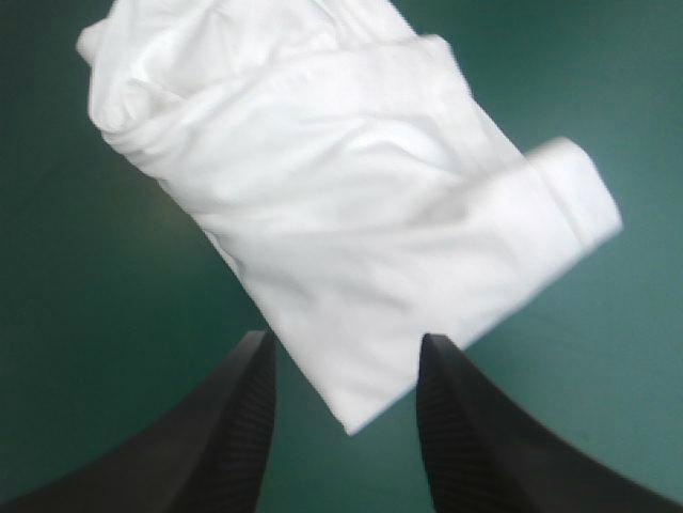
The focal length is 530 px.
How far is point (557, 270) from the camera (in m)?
0.27
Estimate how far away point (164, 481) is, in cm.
6.4
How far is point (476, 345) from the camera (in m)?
0.28
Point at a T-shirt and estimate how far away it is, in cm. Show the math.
Pixel: (342, 204)
Edge pixels: (213, 244), (449, 47)
Apparent size = √((449 − 213)² + (244 − 47)²) = 307 px
Actual size ≈ 17.4 cm
Depth = focal length × actual size / apparent size = 530 × 17.4 / 307 = 30.0 cm
